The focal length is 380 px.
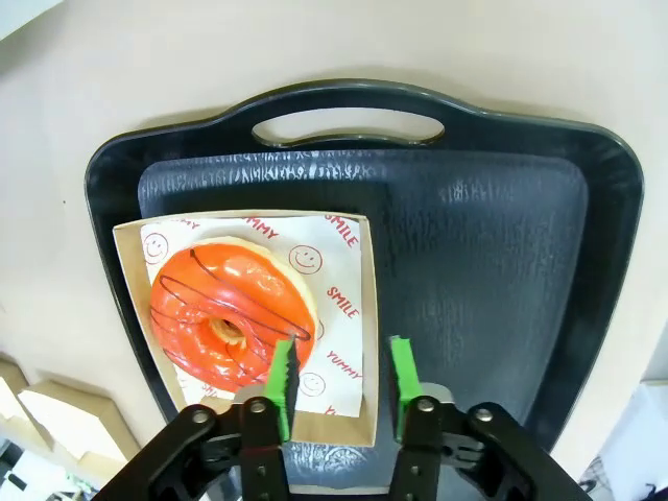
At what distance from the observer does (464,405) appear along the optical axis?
0.237 metres

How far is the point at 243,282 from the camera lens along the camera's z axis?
17.1 centimetres

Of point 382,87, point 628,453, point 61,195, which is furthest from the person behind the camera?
point 628,453

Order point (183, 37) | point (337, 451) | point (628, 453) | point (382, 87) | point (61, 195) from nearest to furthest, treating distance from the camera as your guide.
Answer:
1. point (382, 87)
2. point (183, 37)
3. point (61, 195)
4. point (337, 451)
5. point (628, 453)

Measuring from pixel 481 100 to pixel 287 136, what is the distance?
0.094 metres

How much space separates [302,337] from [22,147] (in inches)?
9.66

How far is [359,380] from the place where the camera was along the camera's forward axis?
0.734ft

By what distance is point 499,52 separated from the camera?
5.80 inches

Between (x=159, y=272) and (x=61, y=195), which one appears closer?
(x=159, y=272)

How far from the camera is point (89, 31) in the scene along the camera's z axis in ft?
0.534

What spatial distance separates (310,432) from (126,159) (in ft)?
0.634

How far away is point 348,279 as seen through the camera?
0.638 feet

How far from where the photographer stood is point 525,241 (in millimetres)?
182

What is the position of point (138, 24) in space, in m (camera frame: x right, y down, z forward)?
(-0.108, -0.129, 0.160)

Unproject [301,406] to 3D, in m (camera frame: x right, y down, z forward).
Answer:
(-0.022, 0.096, 0.233)

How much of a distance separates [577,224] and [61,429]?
52.2cm

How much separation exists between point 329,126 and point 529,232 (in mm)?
115

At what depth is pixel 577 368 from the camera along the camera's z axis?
19.0cm

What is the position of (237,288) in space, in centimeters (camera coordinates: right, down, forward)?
(-4.5, 1.4, 17.2)

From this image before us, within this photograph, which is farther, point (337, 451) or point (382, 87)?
point (337, 451)

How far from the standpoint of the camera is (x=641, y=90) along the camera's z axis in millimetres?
138

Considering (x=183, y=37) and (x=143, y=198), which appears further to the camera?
(x=143, y=198)

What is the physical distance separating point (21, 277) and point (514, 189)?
0.383 metres
